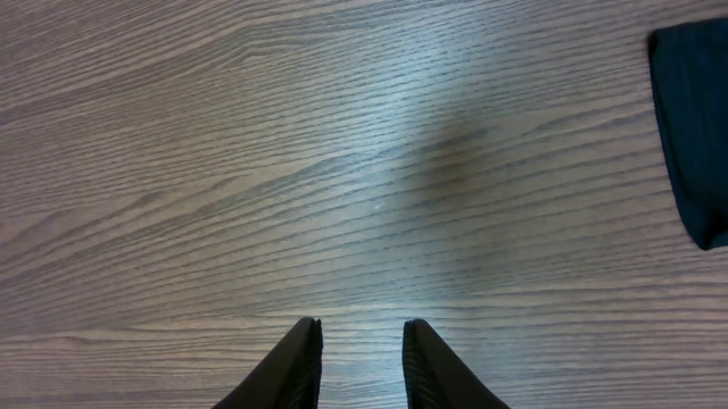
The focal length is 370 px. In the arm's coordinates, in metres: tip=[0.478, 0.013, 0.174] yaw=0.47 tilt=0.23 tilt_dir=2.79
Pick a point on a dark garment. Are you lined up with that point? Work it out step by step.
Dark garment: pixel (694, 125)
Where the gripper would land: (401, 187)
Error right in the picture ≈ 0.175 m
Error up in the picture ≈ 0.047 m
Picture right, in the arm's axes = (cos(yaw), sin(yaw)) = (cos(0.47), sin(0.47)) = (0.892, 0.453)
Picture up, in the arm's axes = (-sin(yaw), cos(yaw)) = (-0.453, 0.892)
Move = error right × picture right + error up × picture up = 0.175 × (0.892, 0.453) + 0.047 × (-0.453, 0.892) = (0.135, 0.121) m
Target = tip + move = (0.478, 0.013) + (0.135, 0.121) = (0.613, 0.134) m
Distance to move = √(0.135² + 0.121²) = 0.181 m
Lined up (within 0.02 m)? 0.181 ≥ 0.02, so no
